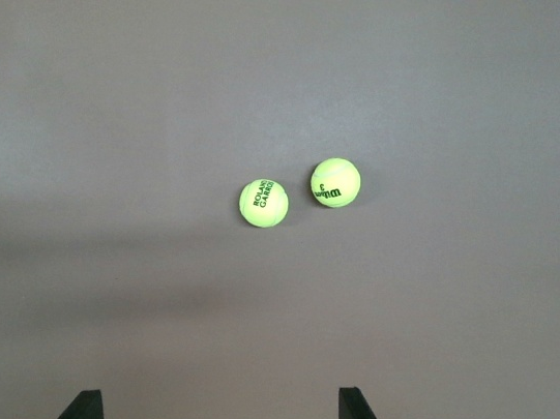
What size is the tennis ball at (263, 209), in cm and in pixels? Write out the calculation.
Physical span ≈ 6.5 cm
Edges: (263, 179), (263, 227)
Span in the image = 227 - 179 = 48 px
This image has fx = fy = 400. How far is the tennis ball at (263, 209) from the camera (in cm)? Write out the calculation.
Depth = focal length × physical span / span in the image = 400 × 6.5 / 48 = 54.2 cm
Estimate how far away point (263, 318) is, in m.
0.64
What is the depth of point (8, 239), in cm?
61.8
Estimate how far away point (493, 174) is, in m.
0.59
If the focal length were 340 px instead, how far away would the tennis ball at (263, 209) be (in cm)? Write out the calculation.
Depth = focal length × physical span / span in the image = 340 × 6.5 / 48 = 46.0 cm
